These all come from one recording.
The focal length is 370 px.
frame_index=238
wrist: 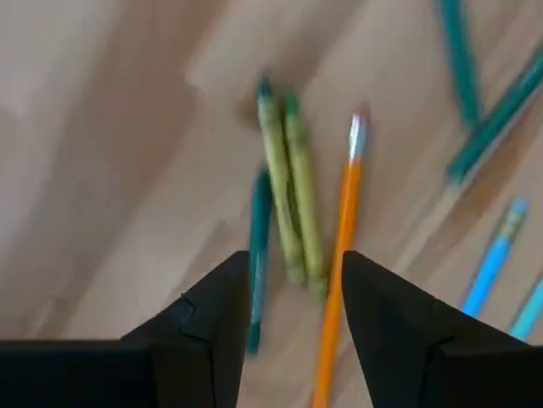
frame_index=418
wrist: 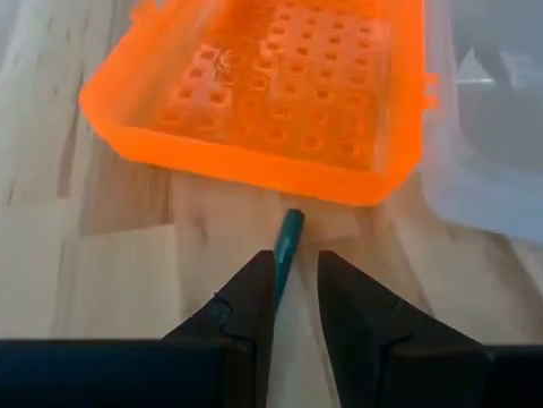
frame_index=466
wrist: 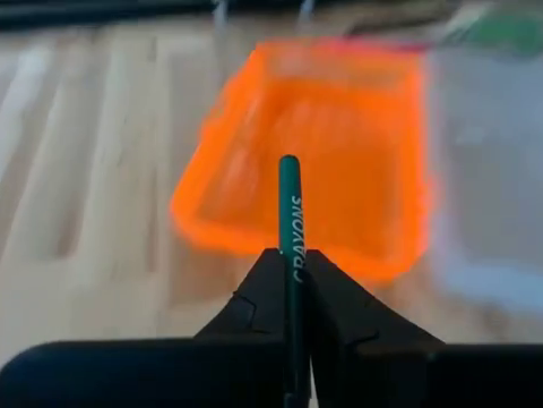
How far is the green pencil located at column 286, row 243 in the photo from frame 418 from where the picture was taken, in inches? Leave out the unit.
5.3
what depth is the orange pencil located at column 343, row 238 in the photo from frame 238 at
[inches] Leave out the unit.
6.6
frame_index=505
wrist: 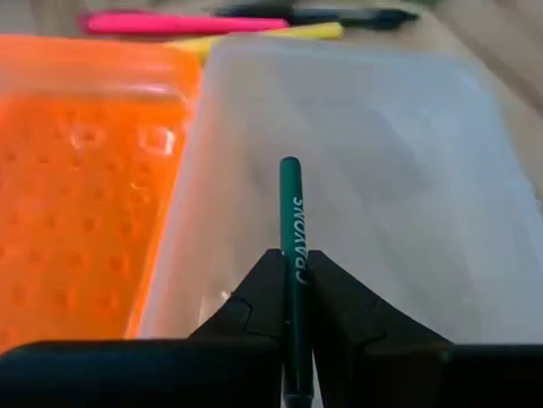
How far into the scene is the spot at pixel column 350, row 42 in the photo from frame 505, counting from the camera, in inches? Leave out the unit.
9.8
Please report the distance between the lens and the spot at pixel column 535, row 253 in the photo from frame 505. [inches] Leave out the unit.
6.6
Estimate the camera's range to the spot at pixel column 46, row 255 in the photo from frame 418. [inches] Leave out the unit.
5.2
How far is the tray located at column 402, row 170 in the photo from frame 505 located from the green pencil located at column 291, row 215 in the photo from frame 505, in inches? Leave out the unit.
4.3
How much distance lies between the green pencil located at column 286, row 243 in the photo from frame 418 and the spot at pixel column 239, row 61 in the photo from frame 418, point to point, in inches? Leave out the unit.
4.0
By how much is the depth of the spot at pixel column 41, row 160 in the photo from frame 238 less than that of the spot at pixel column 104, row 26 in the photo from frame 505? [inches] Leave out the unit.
3.7
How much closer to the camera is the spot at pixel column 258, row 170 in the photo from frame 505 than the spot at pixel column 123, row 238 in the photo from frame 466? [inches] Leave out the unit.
1.2
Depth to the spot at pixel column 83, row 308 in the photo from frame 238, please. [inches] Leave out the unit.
6.5
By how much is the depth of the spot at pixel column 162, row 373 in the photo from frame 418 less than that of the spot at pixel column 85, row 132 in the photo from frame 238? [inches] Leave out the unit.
4.5
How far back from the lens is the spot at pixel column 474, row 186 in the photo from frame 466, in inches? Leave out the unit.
10.4
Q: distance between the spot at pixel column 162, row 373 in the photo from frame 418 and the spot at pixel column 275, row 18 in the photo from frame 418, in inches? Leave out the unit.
8.2
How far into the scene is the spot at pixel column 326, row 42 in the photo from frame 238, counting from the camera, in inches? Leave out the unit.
5.9
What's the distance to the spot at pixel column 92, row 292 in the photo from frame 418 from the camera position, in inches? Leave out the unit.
5.0
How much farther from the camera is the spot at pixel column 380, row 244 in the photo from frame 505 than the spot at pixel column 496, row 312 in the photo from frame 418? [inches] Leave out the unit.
1.4
